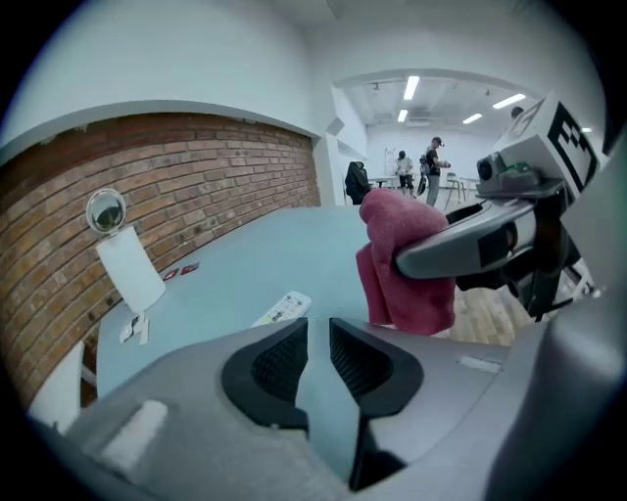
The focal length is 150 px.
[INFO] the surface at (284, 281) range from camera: 31.4 cm
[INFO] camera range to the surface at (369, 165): 509.4 cm
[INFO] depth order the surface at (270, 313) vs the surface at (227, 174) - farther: the surface at (227, 174)
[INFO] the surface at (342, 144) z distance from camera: 222.2 cm
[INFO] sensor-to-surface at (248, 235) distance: 66.0 cm
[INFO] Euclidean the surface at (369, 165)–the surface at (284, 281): 611.3 cm
